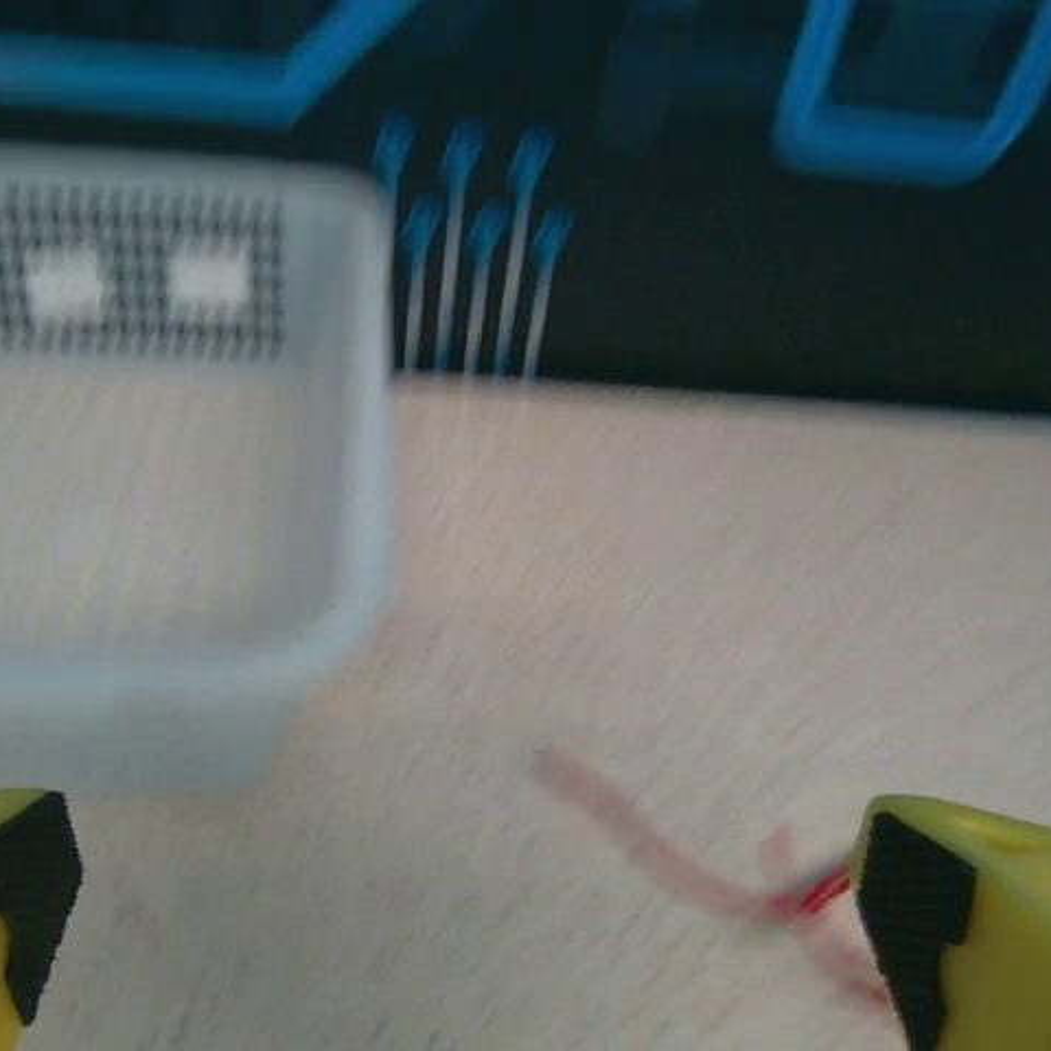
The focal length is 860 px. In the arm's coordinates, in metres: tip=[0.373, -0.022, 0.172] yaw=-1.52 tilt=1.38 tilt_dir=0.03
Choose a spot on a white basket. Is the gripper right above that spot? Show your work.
White basket: pixel (68, 502)
Where the gripper would land: below the image
Error right in the image ≈ -0.164 m
Error up in the image ≈ 0.257 m
Image right, in the arm's axes = (cos(yaw), sin(yaw)) = (cos(-1.52), sin(-1.52)) = (0.051, -0.999)
Image up, in the arm's axes = (-sin(yaw), cos(yaw)) = (0.999, 0.051)
Move = error right × image right + error up × image up = -0.164 × (0.051, -0.999) + 0.257 × (0.999, 0.051) = (0.248, 0.177) m
Target = tip + move = (0.373, -0.022) + (0.248, 0.177) = (0.621, 0.155) m
Length of the move = √(0.248² + 0.177²) = 0.305 m
Lined up (within 0.02 m)? 0.305 ≥ 0.02, so no
